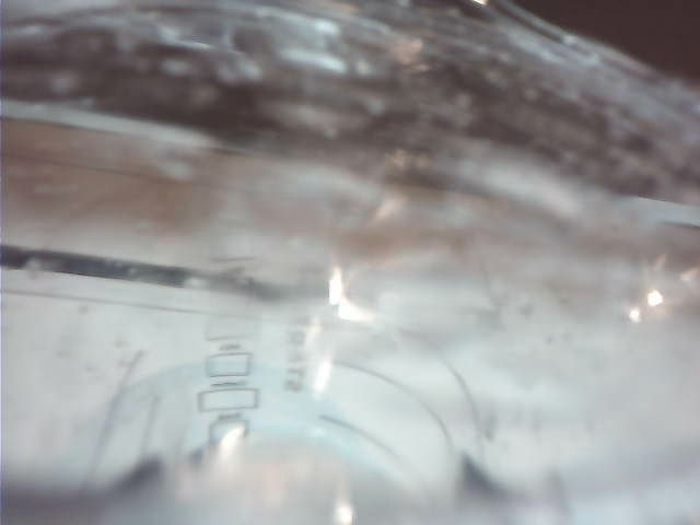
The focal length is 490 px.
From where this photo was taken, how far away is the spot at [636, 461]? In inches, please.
About 7.9in.
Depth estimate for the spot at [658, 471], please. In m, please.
About 0.200m.
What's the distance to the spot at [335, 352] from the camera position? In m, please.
About 0.212m.
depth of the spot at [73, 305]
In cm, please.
About 21.3cm.
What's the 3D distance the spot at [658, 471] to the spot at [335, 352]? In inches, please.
About 5.5in.
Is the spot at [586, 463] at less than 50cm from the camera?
Yes.
